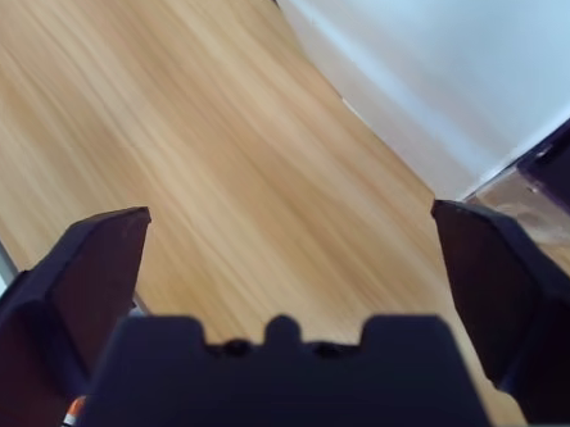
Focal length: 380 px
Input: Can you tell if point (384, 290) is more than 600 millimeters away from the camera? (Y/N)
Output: N
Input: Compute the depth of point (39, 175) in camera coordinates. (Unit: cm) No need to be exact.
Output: 42 centimeters
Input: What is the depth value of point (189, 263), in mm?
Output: 359 millimeters
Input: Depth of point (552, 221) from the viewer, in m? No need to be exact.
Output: 0.15 meters
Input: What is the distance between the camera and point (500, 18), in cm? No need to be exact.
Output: 10 centimeters
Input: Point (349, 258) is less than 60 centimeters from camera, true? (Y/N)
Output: Y
